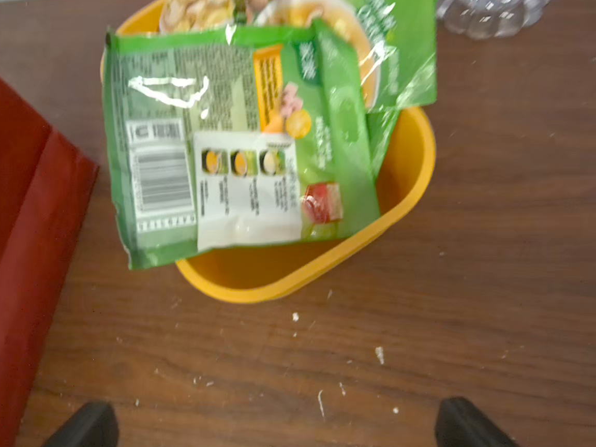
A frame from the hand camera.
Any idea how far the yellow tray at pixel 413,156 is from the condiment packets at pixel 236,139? 10.9 centimetres.
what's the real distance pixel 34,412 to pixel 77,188 15.7 centimetres.
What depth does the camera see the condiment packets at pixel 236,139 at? 20.3 centimetres.
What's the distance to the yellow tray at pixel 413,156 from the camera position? 22.4 centimetres.
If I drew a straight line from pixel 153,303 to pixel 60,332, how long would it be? 7.6 centimetres.
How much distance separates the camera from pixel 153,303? 25.5 centimetres.
